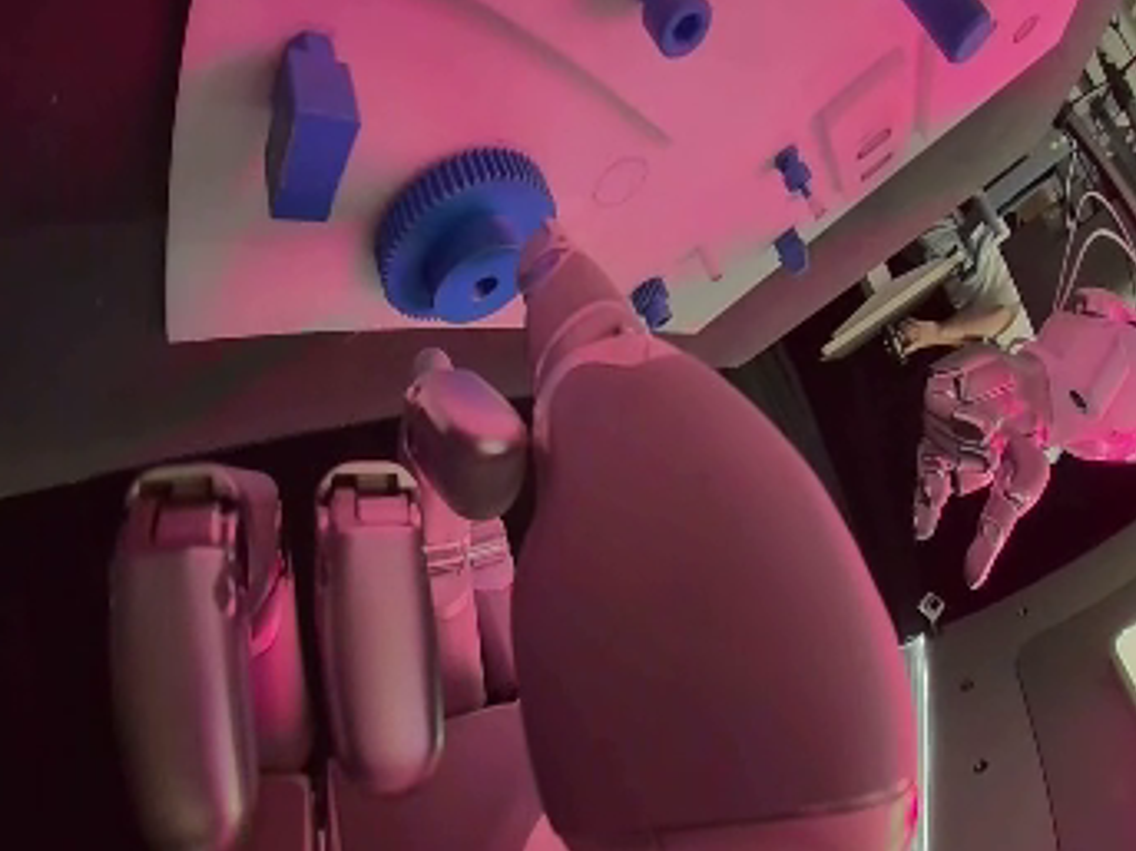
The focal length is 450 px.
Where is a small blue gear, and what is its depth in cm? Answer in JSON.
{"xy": [448, 250], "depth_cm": 12.2}
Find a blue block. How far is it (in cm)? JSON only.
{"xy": [316, 124], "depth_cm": 6.3}
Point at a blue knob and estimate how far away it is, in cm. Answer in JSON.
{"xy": [673, 11], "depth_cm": 7.0}
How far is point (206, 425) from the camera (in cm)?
16.8
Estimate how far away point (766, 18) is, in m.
0.096
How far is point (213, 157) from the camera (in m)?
0.075
